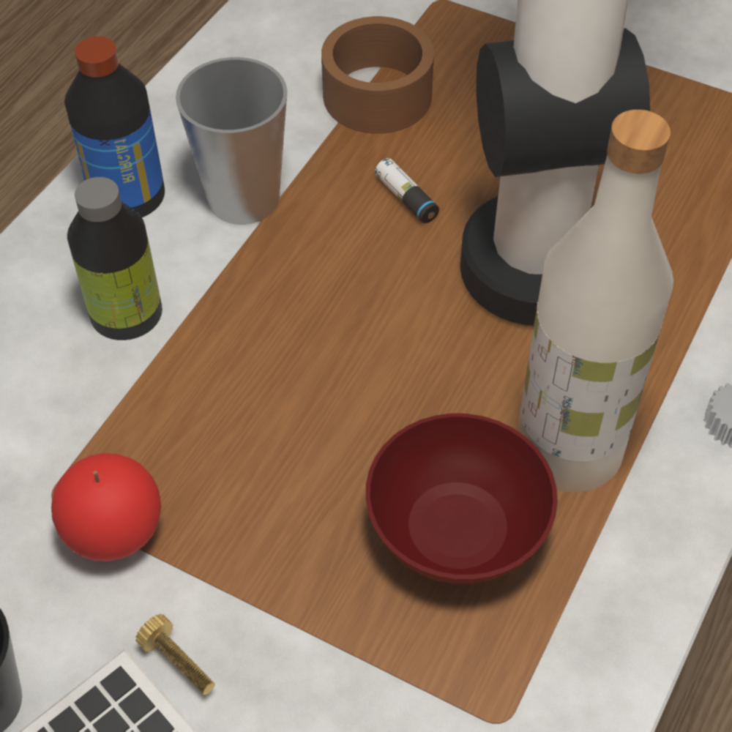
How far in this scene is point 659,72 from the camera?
1136 mm

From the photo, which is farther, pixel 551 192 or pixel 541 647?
pixel 551 192

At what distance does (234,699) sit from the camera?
79.5 centimetres

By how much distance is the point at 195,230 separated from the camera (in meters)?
1.029

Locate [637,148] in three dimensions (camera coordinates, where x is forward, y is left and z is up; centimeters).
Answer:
(65.2, -13.9, 11.1)

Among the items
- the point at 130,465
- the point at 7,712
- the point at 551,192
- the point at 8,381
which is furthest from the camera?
the point at 8,381

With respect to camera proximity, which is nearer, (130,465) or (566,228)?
(130,465)

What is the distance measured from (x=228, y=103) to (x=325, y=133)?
11.3 centimetres

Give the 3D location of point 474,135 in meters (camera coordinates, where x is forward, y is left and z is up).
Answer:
(1.089, -0.093, 0.196)

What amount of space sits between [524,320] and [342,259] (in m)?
0.154

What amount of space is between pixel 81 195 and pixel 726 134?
1.809 ft

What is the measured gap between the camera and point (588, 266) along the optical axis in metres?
0.719

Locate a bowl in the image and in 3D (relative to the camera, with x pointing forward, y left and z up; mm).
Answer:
[461,498], at (873, -65, -90)

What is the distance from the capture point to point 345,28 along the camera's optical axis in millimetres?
1099

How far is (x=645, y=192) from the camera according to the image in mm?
679

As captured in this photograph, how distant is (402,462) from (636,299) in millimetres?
216

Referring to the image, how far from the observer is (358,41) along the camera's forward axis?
1.114 meters

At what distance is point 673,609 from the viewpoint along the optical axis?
83.0cm
